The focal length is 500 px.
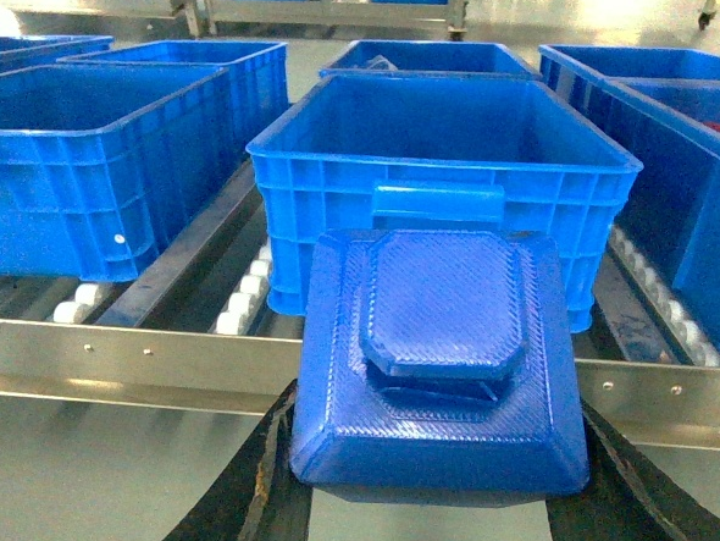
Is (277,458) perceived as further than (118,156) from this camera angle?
No

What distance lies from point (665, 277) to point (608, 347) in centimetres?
15.4

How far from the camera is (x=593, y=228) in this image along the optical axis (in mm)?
414

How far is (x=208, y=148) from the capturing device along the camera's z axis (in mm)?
758

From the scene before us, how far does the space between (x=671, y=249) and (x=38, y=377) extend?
2.230 ft

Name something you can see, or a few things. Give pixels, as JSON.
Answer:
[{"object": "bin", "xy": [443, 169]}]

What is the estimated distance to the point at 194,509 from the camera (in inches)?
2.58

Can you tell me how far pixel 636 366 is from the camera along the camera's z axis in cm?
41.8

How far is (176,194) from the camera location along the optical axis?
0.643 meters

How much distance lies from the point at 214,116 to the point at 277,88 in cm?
42.0

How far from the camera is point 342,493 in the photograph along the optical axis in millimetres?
76

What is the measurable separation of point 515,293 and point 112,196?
1.702ft

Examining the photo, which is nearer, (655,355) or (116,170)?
(655,355)

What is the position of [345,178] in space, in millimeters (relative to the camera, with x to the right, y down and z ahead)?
(-11, -75, 410)

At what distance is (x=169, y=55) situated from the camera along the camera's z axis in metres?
1.225

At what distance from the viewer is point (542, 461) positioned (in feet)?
0.222

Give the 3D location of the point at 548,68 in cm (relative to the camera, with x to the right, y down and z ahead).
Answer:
(40.2, -43.1, 104.9)

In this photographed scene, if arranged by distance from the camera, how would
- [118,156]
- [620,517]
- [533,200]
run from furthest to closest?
1. [118,156]
2. [533,200]
3. [620,517]
